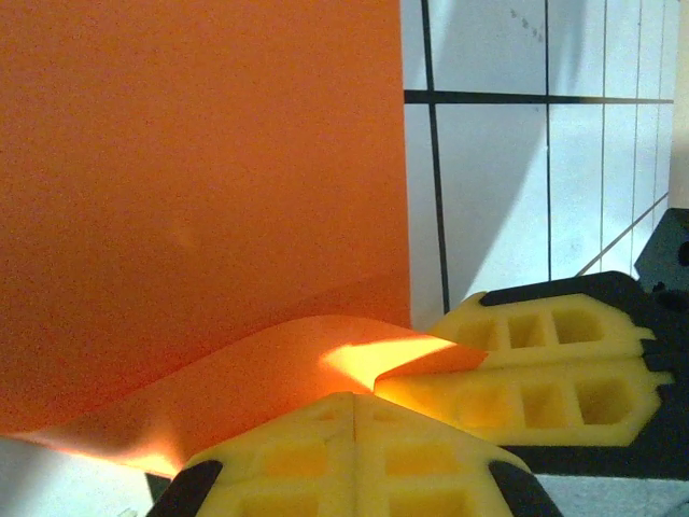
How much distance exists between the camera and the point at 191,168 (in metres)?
0.076

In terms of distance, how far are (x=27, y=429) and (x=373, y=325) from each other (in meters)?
0.065

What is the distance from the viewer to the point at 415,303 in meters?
0.132

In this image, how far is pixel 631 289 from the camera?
108 millimetres

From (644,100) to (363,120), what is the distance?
363 millimetres

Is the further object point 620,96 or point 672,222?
point 620,96

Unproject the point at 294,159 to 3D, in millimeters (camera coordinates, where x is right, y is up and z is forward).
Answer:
(-11, 22, 94)

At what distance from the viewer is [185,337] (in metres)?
0.078

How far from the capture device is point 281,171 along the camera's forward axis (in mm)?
91

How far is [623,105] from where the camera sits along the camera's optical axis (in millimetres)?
304

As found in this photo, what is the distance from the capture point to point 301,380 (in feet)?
0.306

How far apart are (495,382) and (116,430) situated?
80 millimetres

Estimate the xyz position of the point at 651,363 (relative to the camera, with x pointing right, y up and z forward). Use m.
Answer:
(0.067, -0.022, 0.091)

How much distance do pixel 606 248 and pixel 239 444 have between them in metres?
0.311

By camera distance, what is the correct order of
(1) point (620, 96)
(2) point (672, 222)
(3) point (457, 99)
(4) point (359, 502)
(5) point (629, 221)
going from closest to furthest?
(4) point (359, 502)
(2) point (672, 222)
(3) point (457, 99)
(1) point (620, 96)
(5) point (629, 221)

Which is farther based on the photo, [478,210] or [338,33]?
[478,210]

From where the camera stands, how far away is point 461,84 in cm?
14.2

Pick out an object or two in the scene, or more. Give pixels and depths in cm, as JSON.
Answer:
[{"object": "paper", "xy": [204, 163], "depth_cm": 7.8}]
